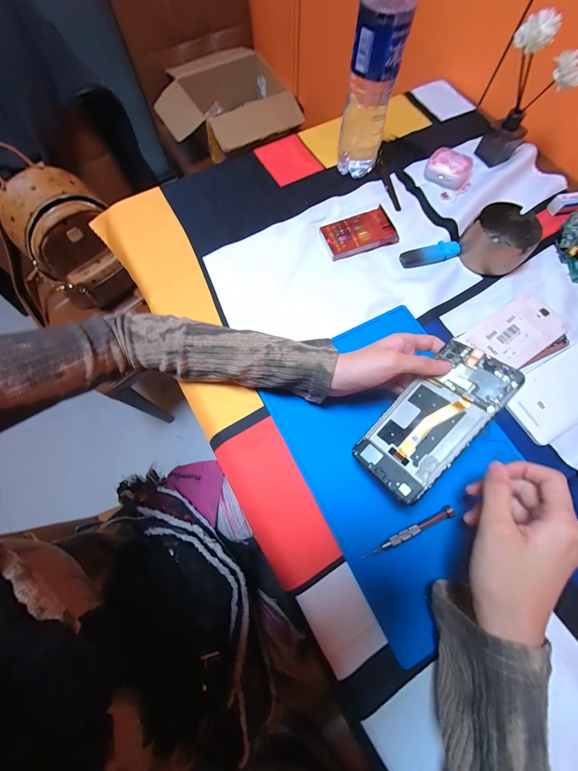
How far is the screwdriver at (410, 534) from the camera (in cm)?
28.7
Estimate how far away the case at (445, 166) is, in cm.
45.1
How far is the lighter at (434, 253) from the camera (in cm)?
40.3
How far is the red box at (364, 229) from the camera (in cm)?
41.1
